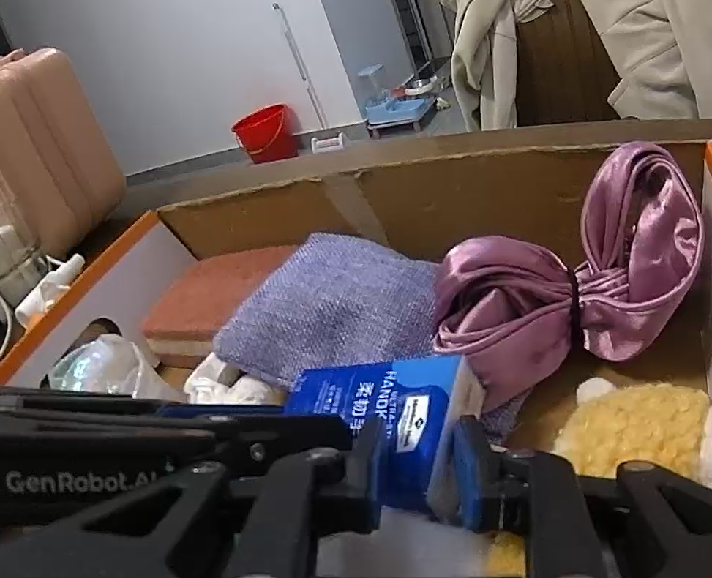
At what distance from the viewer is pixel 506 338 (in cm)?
18.7

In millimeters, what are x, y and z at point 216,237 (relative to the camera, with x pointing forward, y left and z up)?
(338, 89, 33)

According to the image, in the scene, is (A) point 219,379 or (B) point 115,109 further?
(B) point 115,109

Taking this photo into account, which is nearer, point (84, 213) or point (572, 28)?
point (84, 213)

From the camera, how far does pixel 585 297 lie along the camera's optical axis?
0.189 metres

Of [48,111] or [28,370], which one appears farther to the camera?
[48,111]

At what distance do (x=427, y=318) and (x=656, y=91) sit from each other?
28.69 inches

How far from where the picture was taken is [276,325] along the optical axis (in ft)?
0.781

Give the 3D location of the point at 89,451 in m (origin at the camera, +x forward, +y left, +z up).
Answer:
(0.101, 0.056, -0.033)

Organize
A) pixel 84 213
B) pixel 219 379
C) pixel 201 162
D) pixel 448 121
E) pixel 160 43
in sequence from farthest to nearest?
1. pixel 201 162
2. pixel 160 43
3. pixel 448 121
4. pixel 84 213
5. pixel 219 379

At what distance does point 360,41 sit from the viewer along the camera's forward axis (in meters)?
2.764

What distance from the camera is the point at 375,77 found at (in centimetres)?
286.3

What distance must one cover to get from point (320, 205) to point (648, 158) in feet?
0.566

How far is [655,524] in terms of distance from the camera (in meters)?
0.063

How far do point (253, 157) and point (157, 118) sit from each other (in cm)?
95.5

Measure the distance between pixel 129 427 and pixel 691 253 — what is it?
176mm

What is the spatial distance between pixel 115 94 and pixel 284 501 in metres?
3.888

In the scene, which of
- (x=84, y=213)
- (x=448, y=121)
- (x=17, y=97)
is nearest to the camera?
(x=17, y=97)

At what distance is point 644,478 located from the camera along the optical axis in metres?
0.078

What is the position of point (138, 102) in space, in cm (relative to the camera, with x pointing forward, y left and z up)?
(328.1, 147.3, 123.7)

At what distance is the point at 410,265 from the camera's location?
0.246 m

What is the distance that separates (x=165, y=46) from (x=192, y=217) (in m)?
3.132

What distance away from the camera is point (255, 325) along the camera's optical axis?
0.785 feet
